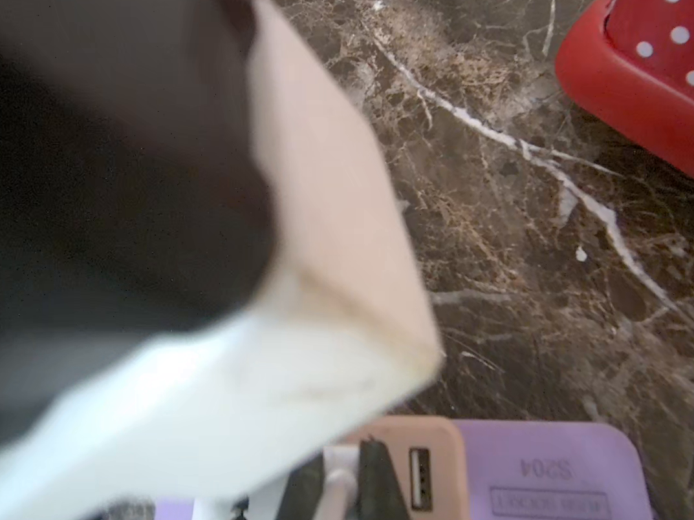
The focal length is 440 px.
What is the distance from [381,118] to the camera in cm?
24.1

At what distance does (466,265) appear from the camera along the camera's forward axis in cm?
20.3

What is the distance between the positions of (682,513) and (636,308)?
67 mm

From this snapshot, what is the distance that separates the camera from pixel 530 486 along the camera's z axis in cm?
14.4

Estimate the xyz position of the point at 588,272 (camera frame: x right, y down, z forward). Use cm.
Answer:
(10.4, 0.4, 19.1)

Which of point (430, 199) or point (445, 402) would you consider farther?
point (430, 199)

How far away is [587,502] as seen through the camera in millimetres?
141

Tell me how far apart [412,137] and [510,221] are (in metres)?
0.066

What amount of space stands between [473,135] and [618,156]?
0.068 m

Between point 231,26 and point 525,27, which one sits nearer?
point 231,26

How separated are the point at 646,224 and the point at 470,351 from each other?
94 millimetres

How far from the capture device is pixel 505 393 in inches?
7.17

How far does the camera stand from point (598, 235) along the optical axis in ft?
0.640

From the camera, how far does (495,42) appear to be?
0.793 ft

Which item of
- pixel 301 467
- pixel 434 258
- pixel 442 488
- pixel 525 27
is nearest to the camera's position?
pixel 301 467

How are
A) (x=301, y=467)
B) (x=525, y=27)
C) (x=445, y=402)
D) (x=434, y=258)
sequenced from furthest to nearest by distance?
1. (x=525, y=27)
2. (x=434, y=258)
3. (x=445, y=402)
4. (x=301, y=467)

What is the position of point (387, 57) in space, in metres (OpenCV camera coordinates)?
(0.025, -0.115, 0.254)

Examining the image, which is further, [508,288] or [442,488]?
[508,288]

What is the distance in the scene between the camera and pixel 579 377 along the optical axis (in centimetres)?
17.9

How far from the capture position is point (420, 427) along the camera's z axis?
11.2 cm

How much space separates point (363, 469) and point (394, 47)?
23.3 centimetres

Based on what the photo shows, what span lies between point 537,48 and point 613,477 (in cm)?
19.8

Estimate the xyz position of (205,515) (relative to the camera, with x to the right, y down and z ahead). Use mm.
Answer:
(-42, 69, 134)
